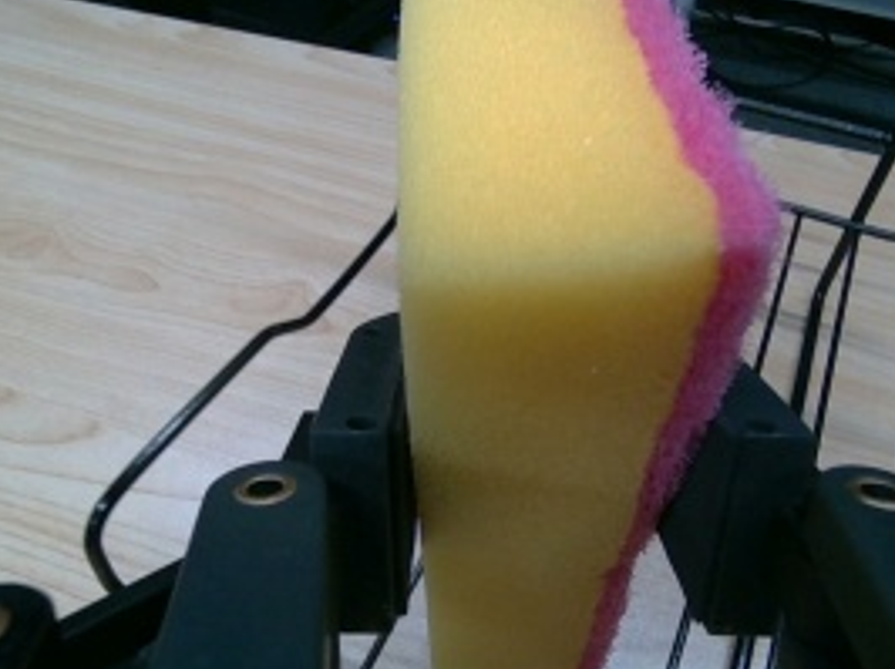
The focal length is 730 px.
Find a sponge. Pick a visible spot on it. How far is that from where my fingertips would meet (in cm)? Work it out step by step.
Where the fingertips would meet: pixel (527, 392), depth ≈ 11.2 cm
Sponge: pixel (587, 223), depth ≈ 4.9 cm
Ahead = object depth - fingertip depth = 4.9 - 11.2 = -6.3 cm
Right of the fingertips ≈ -0.1 cm
Down from the fingertips ≈ -1.5 cm
Straight-line distance = √(ahead² + right² + down²) = √((-6.3)² + (-0.1)² + (-1.5)²) = 6.5 cm
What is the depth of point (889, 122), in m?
1.55
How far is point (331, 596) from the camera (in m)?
0.06
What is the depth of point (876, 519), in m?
0.07
